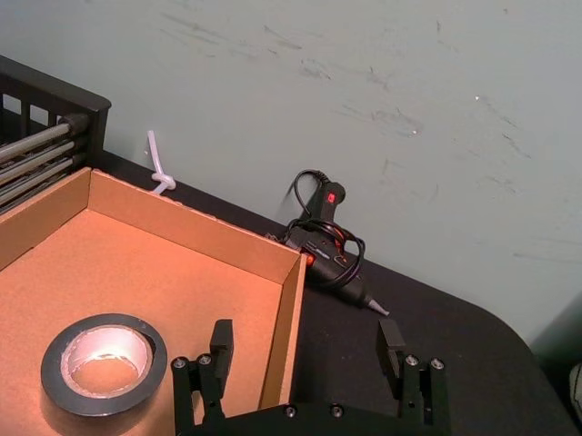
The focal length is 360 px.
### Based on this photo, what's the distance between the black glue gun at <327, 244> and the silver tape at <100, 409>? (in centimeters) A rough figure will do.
around 22 cm

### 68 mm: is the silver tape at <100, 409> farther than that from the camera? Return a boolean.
true

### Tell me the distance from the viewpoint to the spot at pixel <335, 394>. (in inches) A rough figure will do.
around 10 in

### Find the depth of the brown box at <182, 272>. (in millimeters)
around 294 mm

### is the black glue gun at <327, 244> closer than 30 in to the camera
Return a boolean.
true

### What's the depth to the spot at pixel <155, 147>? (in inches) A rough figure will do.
around 15 in

